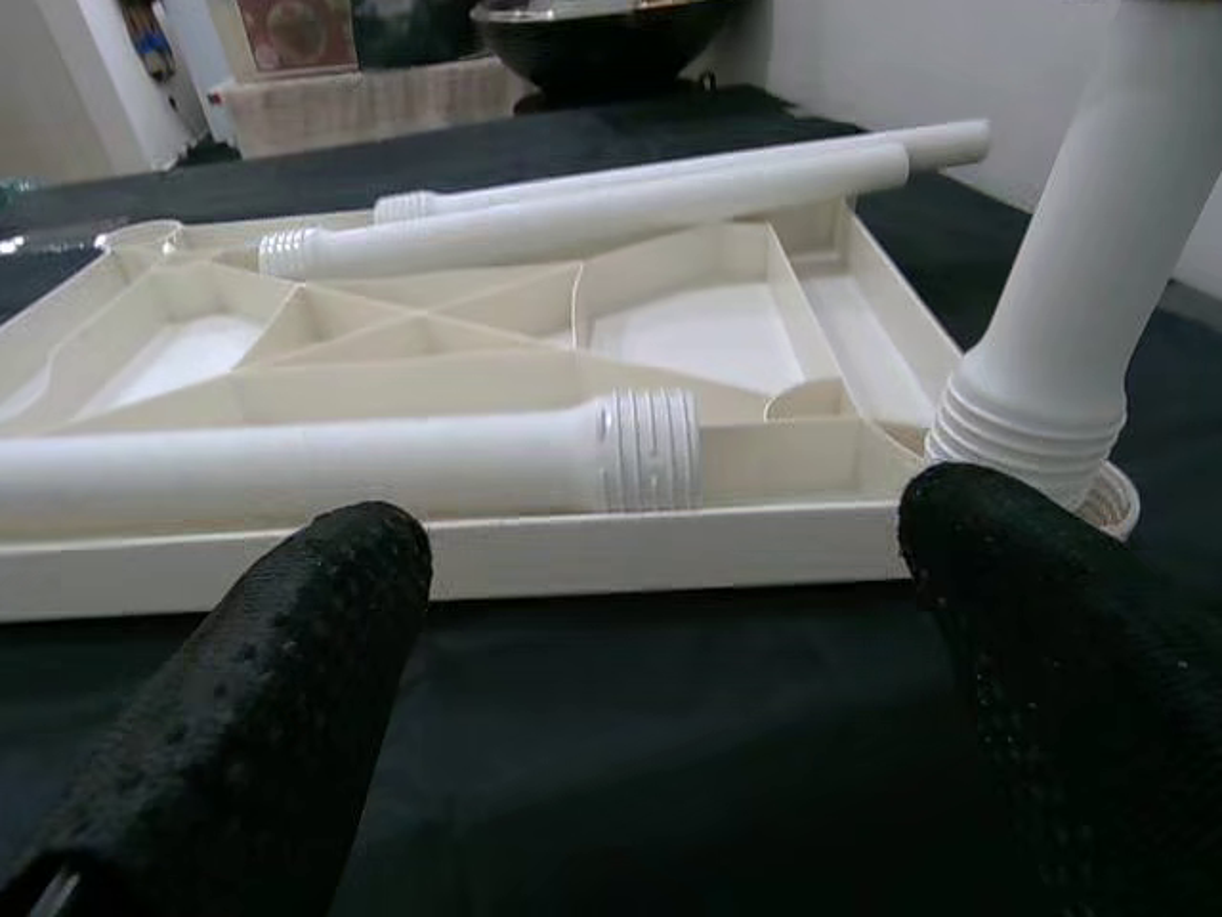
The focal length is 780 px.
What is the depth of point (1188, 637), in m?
0.059
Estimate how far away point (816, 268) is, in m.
0.449
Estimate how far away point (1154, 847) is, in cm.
5.9
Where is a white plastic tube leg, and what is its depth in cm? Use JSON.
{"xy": [1033, 402], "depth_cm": 21.7}
